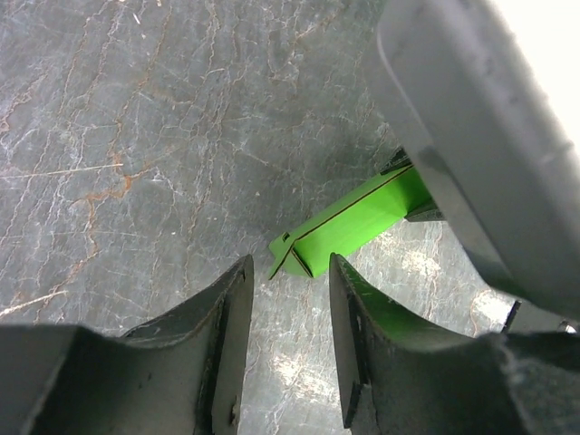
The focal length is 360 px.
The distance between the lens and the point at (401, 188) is 7.0 inches.
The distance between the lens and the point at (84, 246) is 9.0 inches.
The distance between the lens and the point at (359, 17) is 10.7 inches.
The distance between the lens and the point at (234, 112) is 9.9 inches.
